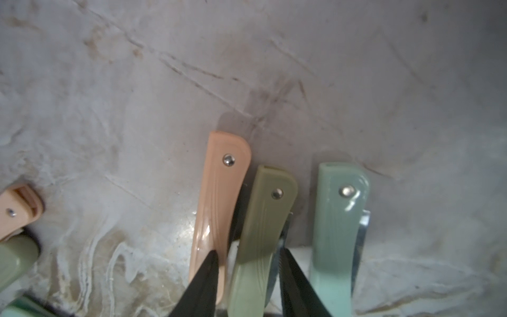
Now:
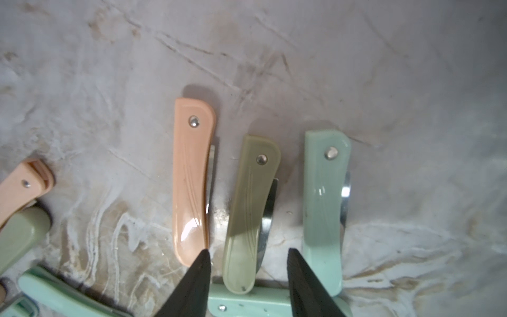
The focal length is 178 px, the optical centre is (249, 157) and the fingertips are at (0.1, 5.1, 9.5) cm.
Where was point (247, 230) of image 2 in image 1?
[257, 265]
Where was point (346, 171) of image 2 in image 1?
[362, 210]
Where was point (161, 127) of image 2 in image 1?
[164, 154]
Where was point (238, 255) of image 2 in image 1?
[246, 292]
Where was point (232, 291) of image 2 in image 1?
out of view
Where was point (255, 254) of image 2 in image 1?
[265, 290]
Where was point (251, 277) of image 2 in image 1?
[259, 314]
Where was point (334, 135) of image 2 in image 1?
[351, 173]
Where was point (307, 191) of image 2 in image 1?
[319, 226]
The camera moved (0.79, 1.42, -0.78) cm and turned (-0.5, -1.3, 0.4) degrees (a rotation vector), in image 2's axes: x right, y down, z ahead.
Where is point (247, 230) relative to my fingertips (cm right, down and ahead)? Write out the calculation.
In image 1: (257, 265)
Lens distortion: small
With the camera's turn undone = (257, 265) rotated by (0.5, 1.3, -0.4) degrees = (262, 263)
Shift in y = 263 - 230 = 33 px
Pixels from centre = 263 - 157 = 106 px
Depth = (focal length * move down - pixels from centre * move ahead) / shift = (178 * 1.42 - 106 * (-0.78)) / 33 = (252.76 - (-82.68)) / 33 = 335.44 / 33 = 10.2 cm
Right of the camera: about -0.1 cm
Down from the camera: about 3.9 cm
From the fingertips = (right, down, depth) - fingertips = (-0.1, 3.9, 10.2) - (0.1, 5.1, 9.5) = (-0.2, -1.2, 0.7) cm
Is that point where the fingertips would close? maybe
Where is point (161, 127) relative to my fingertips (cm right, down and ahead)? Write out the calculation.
In image 1: (164, 154)
Lens distortion: small, but non-square pixels can throw off triangulation
Estimated depth: about 10.5 cm
Right of the camera: about -5.2 cm
Down from the camera: about -1.6 cm
From the fingertips = (right, down, depth) - fingertips = (-5.2, -1.6, 10.5) - (0.1, 5.1, 9.5) = (-5.3, -6.7, 1.0) cm
Is that point where the fingertips would close? no
